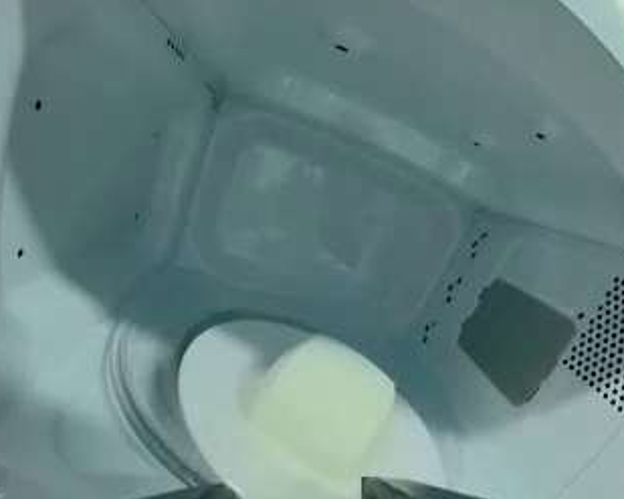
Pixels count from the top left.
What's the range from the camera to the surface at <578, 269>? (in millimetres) 175
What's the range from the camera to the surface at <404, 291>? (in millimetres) 322
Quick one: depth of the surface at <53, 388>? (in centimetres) 9.5
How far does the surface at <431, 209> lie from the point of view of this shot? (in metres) 0.311
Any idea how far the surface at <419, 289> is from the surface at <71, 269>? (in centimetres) 30.7
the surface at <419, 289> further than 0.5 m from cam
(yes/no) No
